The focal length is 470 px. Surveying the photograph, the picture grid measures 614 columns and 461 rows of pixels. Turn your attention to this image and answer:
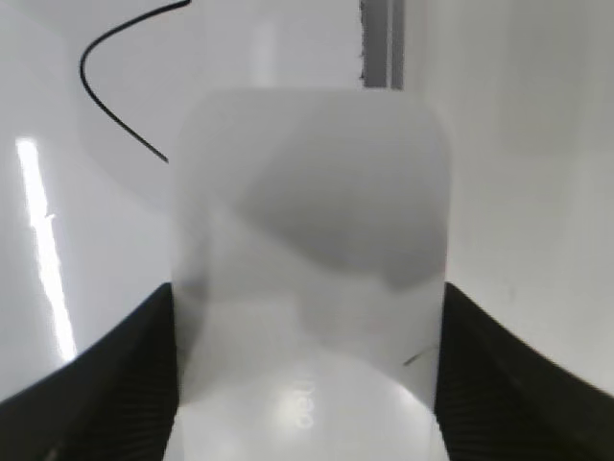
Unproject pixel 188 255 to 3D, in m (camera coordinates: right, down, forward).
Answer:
(-0.026, 0.009, 0.103)

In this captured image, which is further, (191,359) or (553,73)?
(553,73)

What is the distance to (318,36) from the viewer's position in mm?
202

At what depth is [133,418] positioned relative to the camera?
81 mm

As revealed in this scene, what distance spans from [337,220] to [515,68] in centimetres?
15.5

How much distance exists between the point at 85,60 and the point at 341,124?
6.18 inches

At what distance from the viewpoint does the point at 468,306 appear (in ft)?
0.334

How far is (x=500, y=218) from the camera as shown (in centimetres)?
23.1

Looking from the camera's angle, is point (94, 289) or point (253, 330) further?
point (94, 289)

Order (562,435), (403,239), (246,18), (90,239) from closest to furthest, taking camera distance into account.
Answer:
(562,435) → (403,239) → (246,18) → (90,239)

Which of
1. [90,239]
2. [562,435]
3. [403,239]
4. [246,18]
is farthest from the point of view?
[90,239]

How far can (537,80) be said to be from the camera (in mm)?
213

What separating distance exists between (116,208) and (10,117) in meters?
0.060

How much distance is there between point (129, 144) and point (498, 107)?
0.169 meters

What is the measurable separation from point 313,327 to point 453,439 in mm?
37

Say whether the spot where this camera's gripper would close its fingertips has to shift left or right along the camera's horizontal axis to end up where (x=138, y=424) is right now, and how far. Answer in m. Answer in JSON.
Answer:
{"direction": "left", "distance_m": 0.029}

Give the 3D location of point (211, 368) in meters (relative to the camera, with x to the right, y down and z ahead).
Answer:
(-0.022, 0.035, 0.108)

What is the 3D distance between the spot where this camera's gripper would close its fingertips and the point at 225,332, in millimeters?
23

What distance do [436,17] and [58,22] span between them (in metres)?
0.162

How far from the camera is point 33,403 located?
0.069m

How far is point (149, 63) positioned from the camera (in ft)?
0.677

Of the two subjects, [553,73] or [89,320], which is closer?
[553,73]

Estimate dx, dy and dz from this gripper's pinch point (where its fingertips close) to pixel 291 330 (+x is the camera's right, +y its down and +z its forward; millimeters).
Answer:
(-3, 1, -16)

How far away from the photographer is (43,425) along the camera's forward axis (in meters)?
0.063

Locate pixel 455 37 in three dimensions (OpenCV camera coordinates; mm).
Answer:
(64, -77, 208)

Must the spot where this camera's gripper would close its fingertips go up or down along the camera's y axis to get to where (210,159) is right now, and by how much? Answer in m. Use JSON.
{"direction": "up", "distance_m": 0.037}

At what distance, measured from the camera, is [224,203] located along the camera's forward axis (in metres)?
0.100
